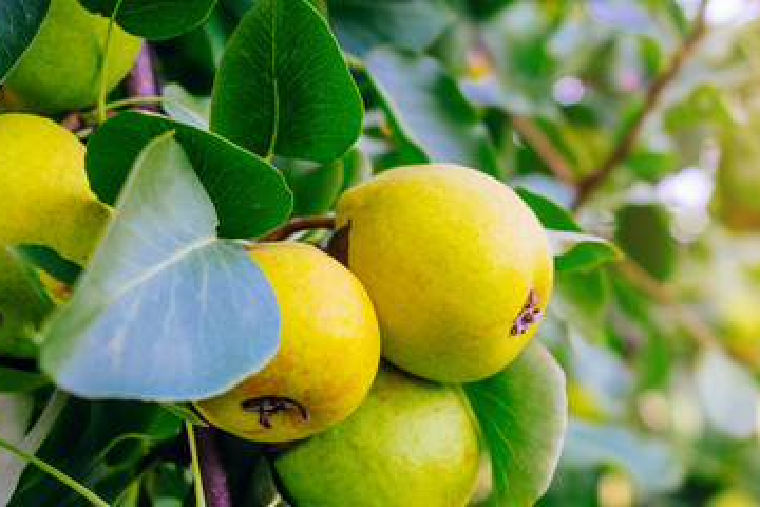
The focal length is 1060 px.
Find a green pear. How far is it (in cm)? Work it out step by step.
Position in the image: (446, 267)
Endpoints: (376, 176), (514, 358)
Apparent span = sqrt((514 - 376)^2 + (358 - 176)^2) = 228 px
True span ≈ 7.0 cm
Distance = focal length * true span / apparent span = 1060 * 7.0 / 228 = 32.5 cm
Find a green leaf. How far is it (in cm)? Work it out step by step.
Position in the image: (163, 296)
Endpoints: (138, 398), (184, 151)
Apparent span = sqrt((184 - 138)^2 + (398 - 151)^2) = 251 px
True span ≈ 6.2 cm
Distance = focal length * true span / apparent span = 1060 * 6.2 / 251 = 26.2 cm
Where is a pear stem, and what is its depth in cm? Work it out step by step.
Position in the image: (300, 227)
Endpoints: (258, 239), (334, 216)
Apparent span = sqrt((334 - 258)^2 + (239 - 216)^2) = 79 px
True span ≈ 2.7 cm
Distance = focal length * true span / apparent span = 1060 * 2.7 / 79 = 36.2 cm
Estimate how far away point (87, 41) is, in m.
0.352
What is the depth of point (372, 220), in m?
0.332
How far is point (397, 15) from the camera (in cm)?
48.6
